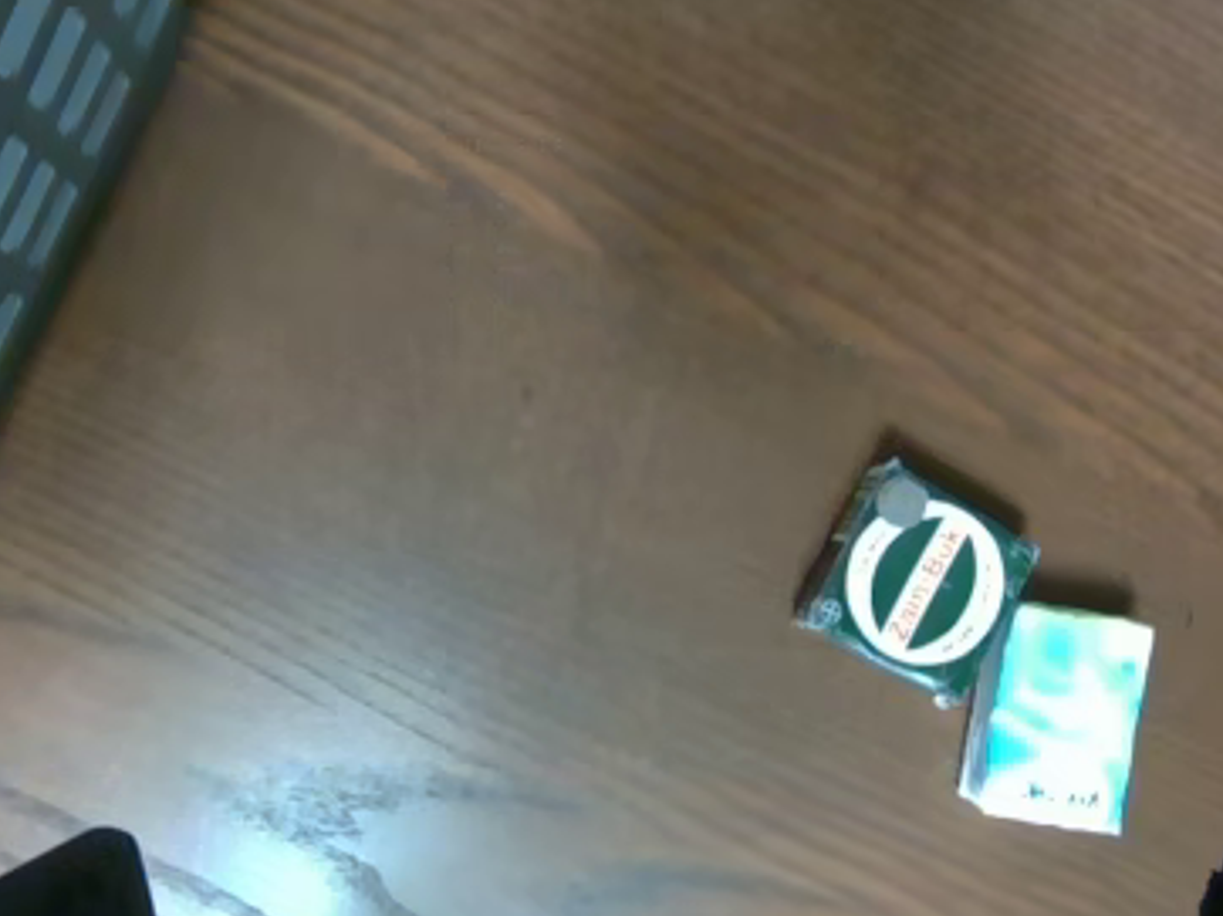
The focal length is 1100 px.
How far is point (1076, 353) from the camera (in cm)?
41.1
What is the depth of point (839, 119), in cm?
40.2
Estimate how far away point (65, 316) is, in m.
0.371
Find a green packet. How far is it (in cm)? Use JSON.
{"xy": [913, 586], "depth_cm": 37.7}
